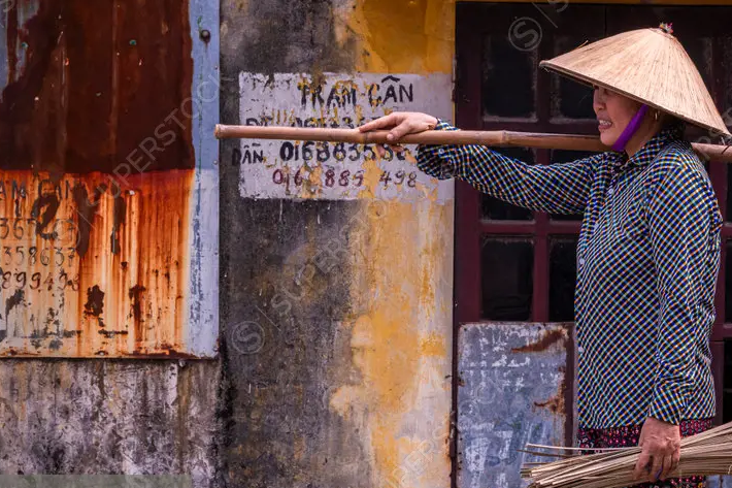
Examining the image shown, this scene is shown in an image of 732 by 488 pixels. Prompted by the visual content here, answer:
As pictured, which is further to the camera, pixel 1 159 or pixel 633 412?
pixel 1 159

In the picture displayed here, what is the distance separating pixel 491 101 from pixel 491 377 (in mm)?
1177

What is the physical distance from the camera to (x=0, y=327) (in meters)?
9.63

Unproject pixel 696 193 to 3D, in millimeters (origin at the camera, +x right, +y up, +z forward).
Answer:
(945, 145, 6425)

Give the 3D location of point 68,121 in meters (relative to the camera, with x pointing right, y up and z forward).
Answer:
(-1.26, 0.52, 9.58)

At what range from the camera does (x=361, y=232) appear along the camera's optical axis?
9.68 meters

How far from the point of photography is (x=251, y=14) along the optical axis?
9588 millimetres

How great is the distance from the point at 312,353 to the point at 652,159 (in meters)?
3.21

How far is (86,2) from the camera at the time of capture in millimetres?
9535

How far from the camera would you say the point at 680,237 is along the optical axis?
6.35 m

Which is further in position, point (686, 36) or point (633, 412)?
point (686, 36)

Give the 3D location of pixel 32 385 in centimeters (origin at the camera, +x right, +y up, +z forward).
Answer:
(-143, -61, 967)

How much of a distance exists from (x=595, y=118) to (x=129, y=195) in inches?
79.6

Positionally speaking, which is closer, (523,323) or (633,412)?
(633,412)

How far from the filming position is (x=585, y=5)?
9.57 metres

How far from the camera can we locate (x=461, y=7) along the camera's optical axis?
9.57 m

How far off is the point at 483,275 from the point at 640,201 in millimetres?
3130

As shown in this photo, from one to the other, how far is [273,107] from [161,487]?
1700 millimetres

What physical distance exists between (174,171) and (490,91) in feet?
4.55

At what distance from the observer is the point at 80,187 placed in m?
9.62

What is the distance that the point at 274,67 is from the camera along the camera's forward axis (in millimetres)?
9590
